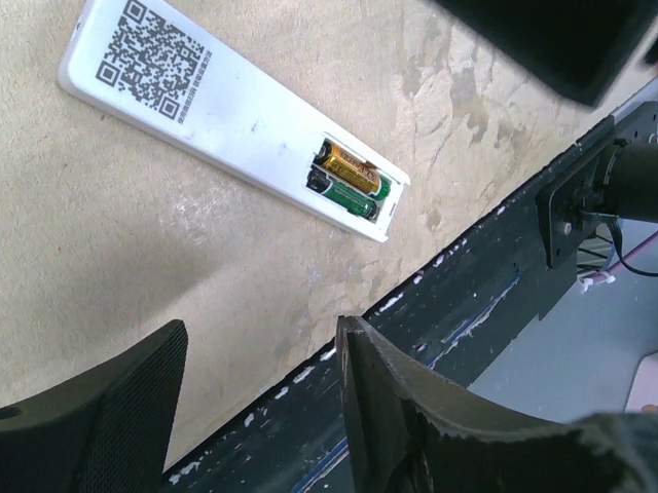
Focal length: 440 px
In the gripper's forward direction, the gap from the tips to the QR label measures 5 centimeters.
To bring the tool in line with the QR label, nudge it left.
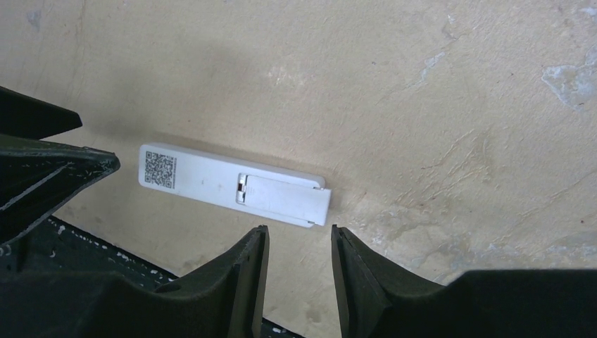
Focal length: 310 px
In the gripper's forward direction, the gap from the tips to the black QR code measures 9 centimeters.
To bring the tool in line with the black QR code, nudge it left.
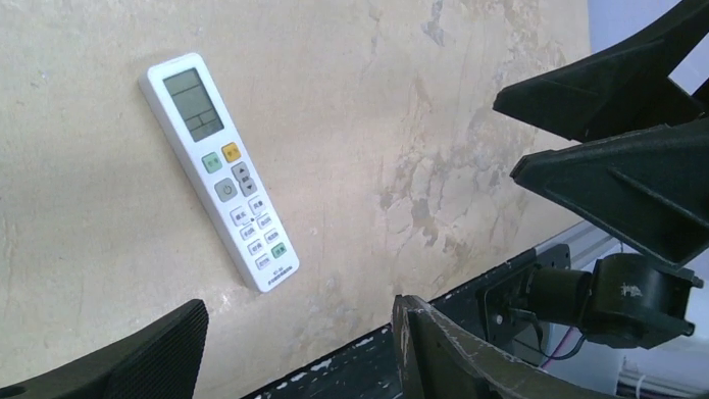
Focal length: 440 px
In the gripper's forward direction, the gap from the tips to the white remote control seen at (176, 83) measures 14 centimeters.
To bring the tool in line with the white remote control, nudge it left.
